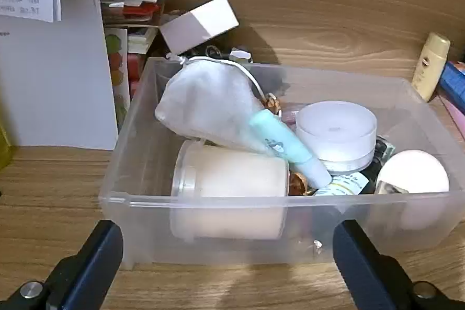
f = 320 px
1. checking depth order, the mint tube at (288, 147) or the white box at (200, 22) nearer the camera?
mint tube
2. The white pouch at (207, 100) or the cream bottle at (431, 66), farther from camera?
cream bottle
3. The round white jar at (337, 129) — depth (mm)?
227
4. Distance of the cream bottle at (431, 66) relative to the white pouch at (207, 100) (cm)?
34.4
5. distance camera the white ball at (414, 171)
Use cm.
21.6
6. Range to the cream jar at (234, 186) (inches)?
7.2
